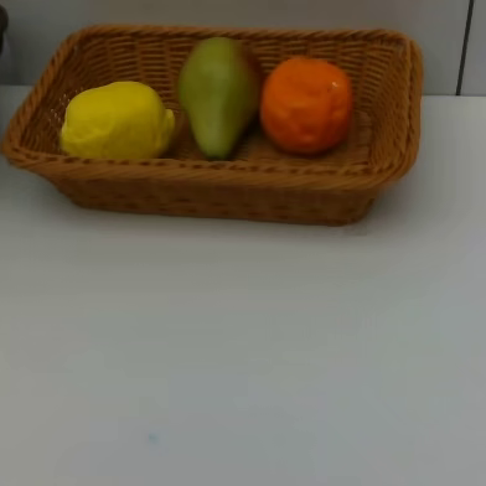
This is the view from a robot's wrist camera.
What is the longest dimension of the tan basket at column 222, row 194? 300 mm
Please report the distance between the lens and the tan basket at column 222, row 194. 540 mm
